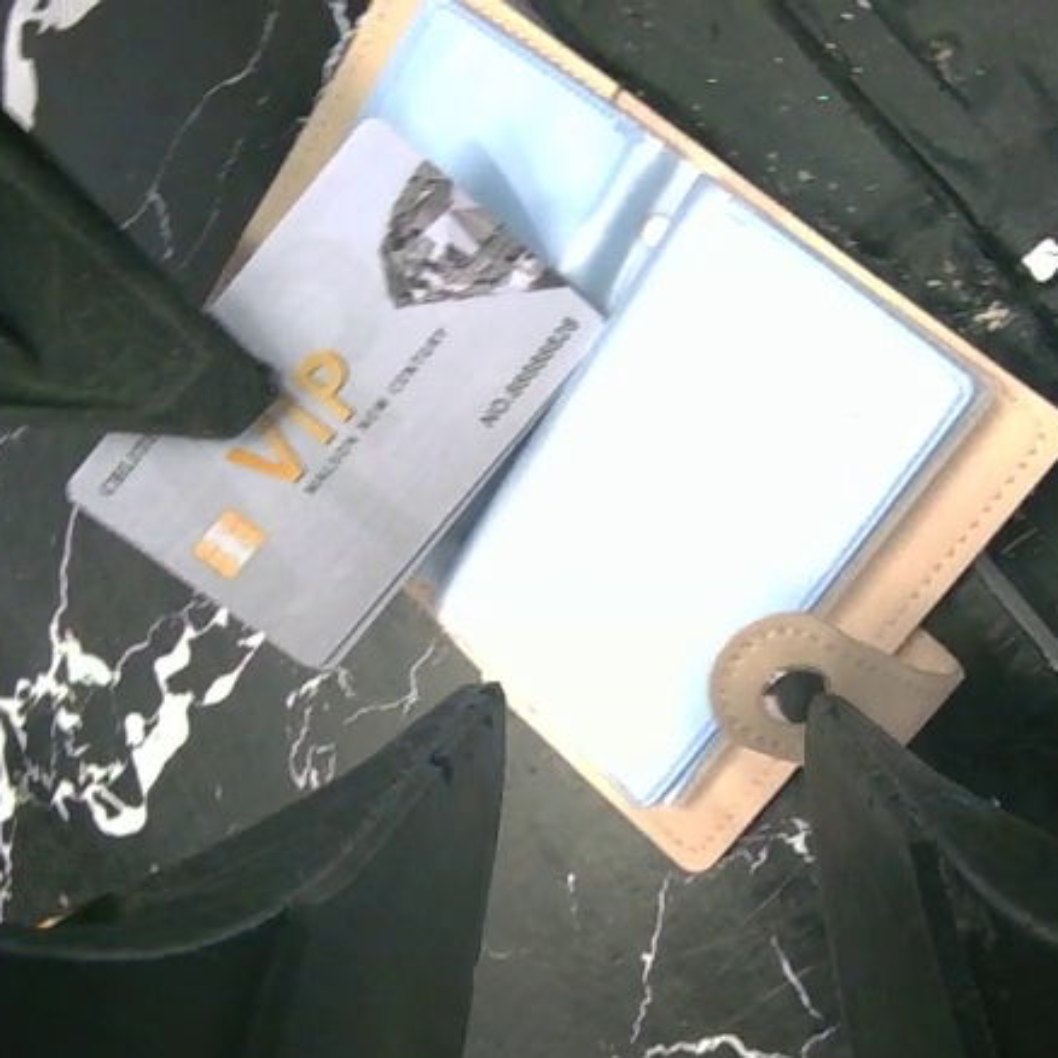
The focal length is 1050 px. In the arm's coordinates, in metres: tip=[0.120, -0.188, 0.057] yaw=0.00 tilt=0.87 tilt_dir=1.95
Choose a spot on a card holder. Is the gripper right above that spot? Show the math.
Card holder: at (590, 204)
Going straight down, the gripper lands at: (731, 677)
Offset right in the image ~ -0.028 m
Offset up in the image ~ 0.083 m
Image right, in the arm's axes = (cos(yaw), sin(yaw)) = (cos(0.00), sin(0.00)) = (1.000, 0.000)
Image up, in the arm's axes = (-sin(yaw), cos(yaw)) = (0.000, 1.000)
Move = offset right * image right + offset up * image up = -0.028 * (1.000, 0.000) + 0.083 * (0.000, 1.000) = (-0.028, 0.083) m
Target = tip + move = (0.120, -0.188) + (-0.028, 0.083) = (0.092, -0.105) m
Distance to move = sqrt((-0.028)**2 + 0.083**2) = 0.088 m
Lined up (within 0.02 m)? 0.088 >= 0.02, so no
